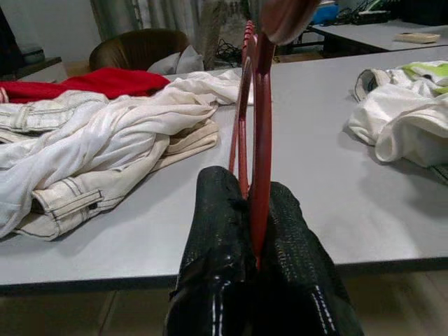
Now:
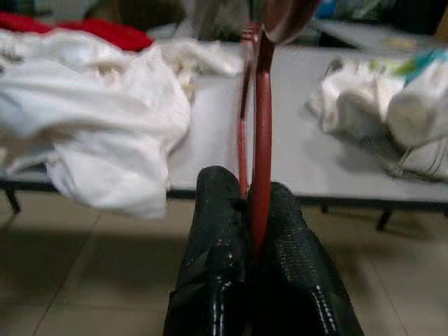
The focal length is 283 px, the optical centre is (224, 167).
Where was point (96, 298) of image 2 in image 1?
out of view
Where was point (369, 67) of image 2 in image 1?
[407, 76]
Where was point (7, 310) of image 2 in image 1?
out of view
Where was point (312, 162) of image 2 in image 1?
[380, 208]
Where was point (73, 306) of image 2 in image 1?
out of view
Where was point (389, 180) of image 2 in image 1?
out of view
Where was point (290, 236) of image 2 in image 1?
on the gripper
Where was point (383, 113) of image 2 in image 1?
out of view
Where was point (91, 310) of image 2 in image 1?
out of view
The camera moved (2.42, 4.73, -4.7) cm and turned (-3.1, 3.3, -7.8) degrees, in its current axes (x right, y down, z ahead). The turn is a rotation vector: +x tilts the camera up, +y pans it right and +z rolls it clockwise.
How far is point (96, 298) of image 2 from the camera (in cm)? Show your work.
Same point in image 1: out of view, so can't triangulate
Depth ≈ 88.8 cm
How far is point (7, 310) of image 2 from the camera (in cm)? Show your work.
Same point in image 1: out of view, so can't triangulate
Depth ≈ 85.8 cm
